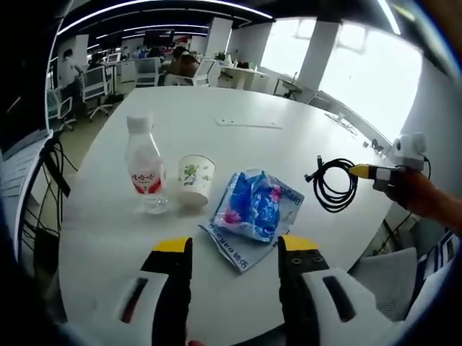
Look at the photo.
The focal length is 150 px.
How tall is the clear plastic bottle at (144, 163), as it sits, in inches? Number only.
6.6
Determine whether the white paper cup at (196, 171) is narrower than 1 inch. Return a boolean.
False
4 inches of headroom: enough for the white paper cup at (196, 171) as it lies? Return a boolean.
True
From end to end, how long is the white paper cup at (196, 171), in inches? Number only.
3.7
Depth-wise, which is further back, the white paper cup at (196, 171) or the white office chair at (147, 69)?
white office chair
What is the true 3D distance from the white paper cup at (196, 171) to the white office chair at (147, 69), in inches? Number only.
105.7
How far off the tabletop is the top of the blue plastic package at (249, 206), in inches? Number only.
1.9
